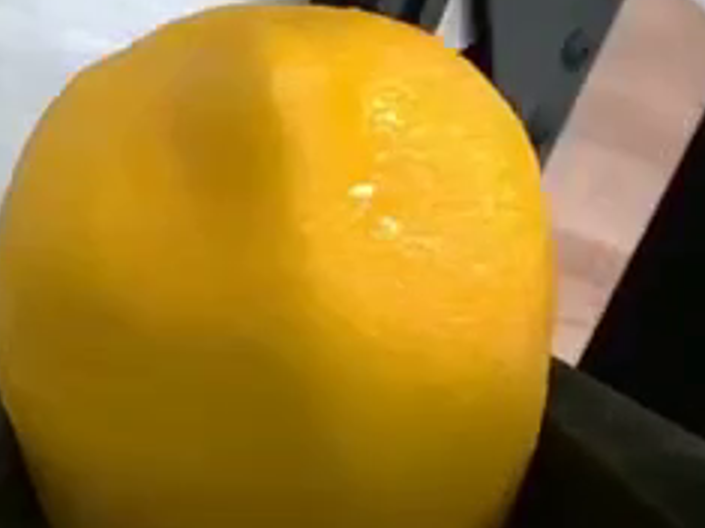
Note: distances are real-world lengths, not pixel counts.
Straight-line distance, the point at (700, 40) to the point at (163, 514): 28.7 centimeters.
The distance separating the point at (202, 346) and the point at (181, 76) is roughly 2.0 centimeters.
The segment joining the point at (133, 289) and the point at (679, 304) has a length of 132.8 centimeters.
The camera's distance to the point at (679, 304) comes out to 133.0 centimeters.
